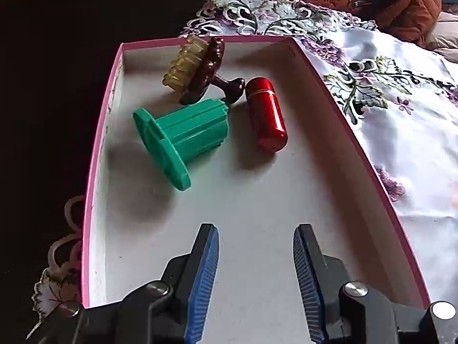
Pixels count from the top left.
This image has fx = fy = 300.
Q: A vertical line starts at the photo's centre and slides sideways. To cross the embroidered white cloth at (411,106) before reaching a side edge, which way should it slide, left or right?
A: right
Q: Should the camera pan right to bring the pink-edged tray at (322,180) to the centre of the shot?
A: yes
